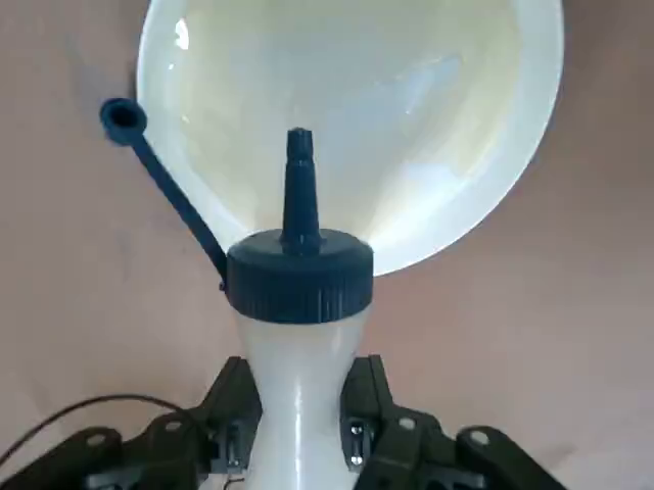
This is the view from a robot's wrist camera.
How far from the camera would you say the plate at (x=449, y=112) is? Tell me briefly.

In this image, the depth of the plate at (x=449, y=112) is roughly 19.4 cm.

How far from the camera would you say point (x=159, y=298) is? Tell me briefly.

In this image, the depth of point (x=159, y=298) is roughly 24.9 cm.

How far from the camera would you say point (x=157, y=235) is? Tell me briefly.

In this image, the depth of point (x=157, y=235) is roughly 21.9 cm.

